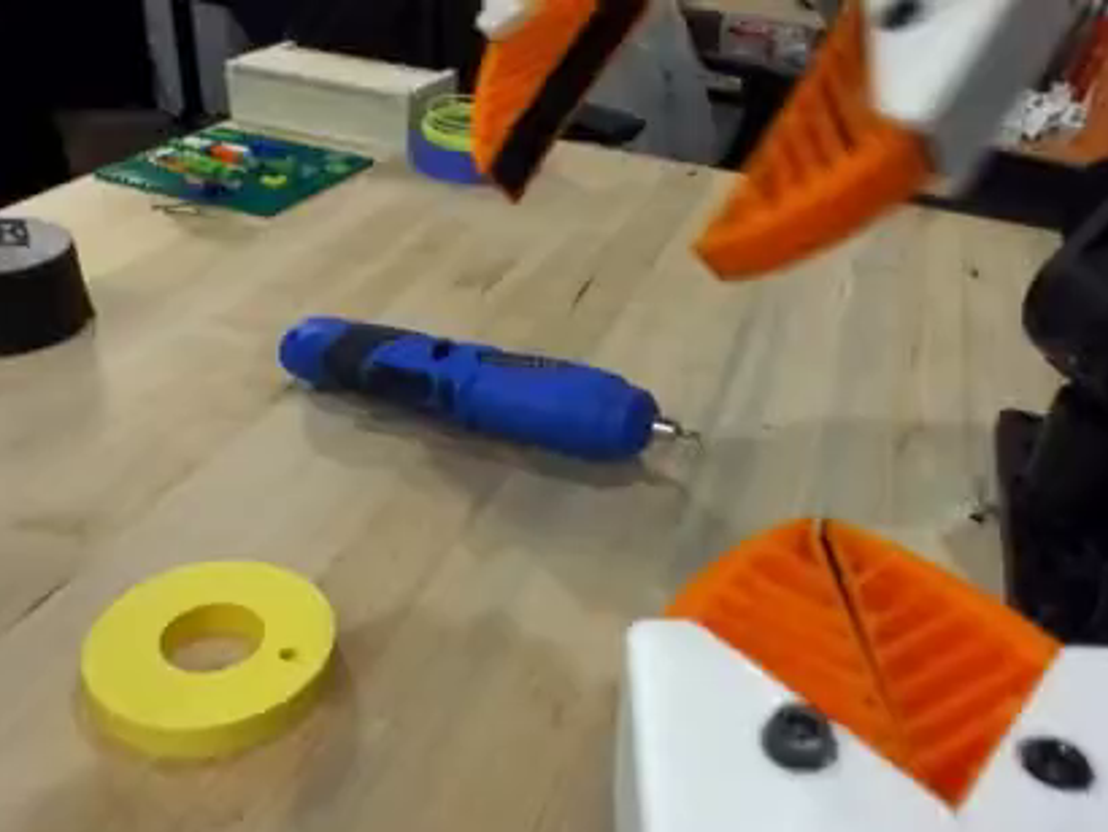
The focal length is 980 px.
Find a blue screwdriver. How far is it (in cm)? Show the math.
Location: (466, 390)
Edge pixels: (279, 341), (674, 432)
Span in pixels = sqrt((674 - 279)^2 + (432 - 341)^2) = 405 px
True span ≈ 21.7 cm
Distance = focal length * true span / span in pixels = 980 * 21.7 / 405 = 52.5 cm
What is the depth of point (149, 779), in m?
0.33
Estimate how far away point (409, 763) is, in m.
0.34
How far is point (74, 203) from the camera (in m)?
0.73
